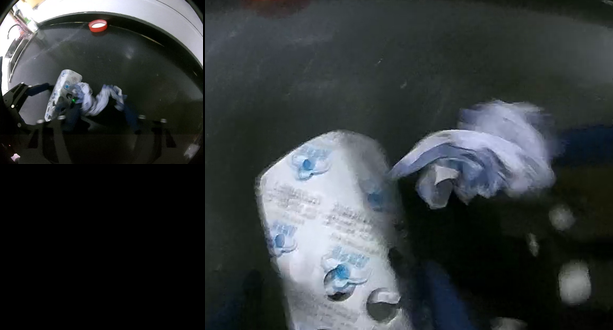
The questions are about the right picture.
**Please tell me the depth of the wrapper located at [485, 161] as seen from the camera. I need it in millimeters.**
Somewhere near 120 mm.

**Please report how much more distance separates the camera from the surface at [584, 236] than from the silver pill blister pack located at [350, 278]. I need it in millimeters.**
Estimated 51 mm.

**What depth would a depth sensor at the camera report for the surface at [566, 264] in millimeters?**
That's 145 mm.

**Estimate the real-world distance between the silver pill blister pack located at [350, 278] and the wrapper located at [485, 161]. I need it in millimeters.**
I get 64 mm.

**For the log: distance between the surface at [238, 12] and the surface at [566, 264] in millimeters?**
roughly 245 mm

**Report the depth value at the surface at [257, 63]. I need it in millimeters.**
162 mm, roughly.

**Determine the additional camera distance of the surface at [576, 259] over the surface at [334, 154]. I need it in millimeters.**
I'd say 24 mm.

